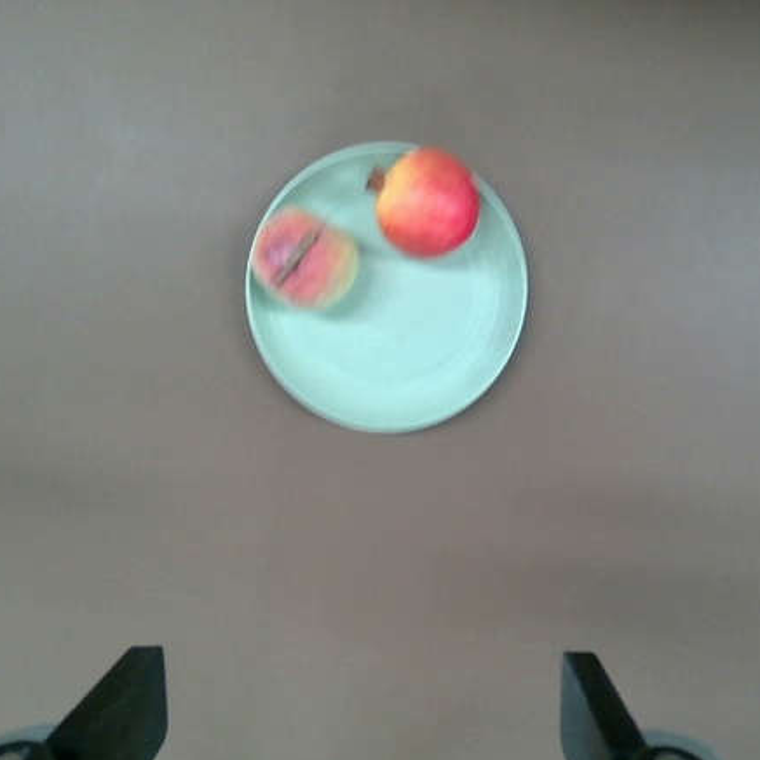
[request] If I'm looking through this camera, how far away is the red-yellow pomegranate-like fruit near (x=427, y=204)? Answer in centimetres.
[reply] ~49.0 cm
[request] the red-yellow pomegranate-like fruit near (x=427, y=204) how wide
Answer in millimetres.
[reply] ~77 mm
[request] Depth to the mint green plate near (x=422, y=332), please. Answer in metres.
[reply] ~0.570 m
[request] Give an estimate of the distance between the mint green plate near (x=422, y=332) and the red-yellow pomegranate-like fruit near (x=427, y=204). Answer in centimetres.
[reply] ~11.5 cm
